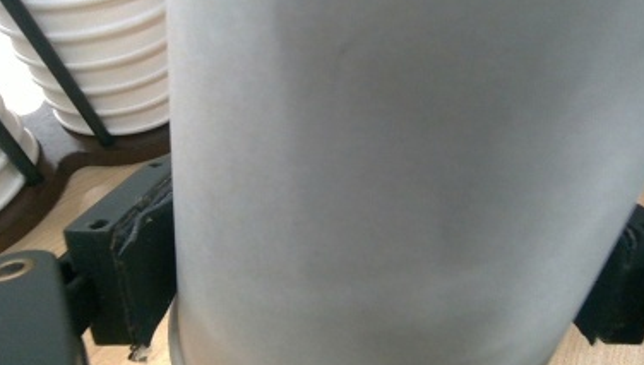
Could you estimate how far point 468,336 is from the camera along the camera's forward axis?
0.058m

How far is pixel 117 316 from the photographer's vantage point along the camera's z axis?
70mm

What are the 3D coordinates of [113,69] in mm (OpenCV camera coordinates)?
(-101, -55, 182)

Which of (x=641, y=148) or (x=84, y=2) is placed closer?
(x=641, y=148)

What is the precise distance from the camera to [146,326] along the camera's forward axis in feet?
0.243

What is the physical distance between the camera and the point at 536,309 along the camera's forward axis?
59 mm

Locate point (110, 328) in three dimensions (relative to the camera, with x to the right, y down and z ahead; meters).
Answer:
(-0.040, 0.027, 0.071)

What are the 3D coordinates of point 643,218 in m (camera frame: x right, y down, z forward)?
(0.059, 0.007, 0.067)

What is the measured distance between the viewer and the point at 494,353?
61mm

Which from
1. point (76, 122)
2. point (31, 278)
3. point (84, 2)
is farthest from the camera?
point (76, 122)

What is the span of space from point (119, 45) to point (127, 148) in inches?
2.20

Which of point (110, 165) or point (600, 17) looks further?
point (110, 165)

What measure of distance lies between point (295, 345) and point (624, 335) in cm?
6.3

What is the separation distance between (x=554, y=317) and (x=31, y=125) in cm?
26.7

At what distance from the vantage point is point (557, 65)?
0.140ft

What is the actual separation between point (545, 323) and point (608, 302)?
0.018 meters

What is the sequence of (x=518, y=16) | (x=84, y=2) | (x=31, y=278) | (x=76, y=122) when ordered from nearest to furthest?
1. (x=518, y=16)
2. (x=31, y=278)
3. (x=84, y=2)
4. (x=76, y=122)

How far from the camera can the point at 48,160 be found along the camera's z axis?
0.653 feet

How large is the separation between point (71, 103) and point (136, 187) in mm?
150

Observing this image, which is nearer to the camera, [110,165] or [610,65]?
[610,65]

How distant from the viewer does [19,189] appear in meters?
0.182

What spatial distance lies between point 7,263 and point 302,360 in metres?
0.055

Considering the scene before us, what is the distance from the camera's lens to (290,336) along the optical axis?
6.0 cm
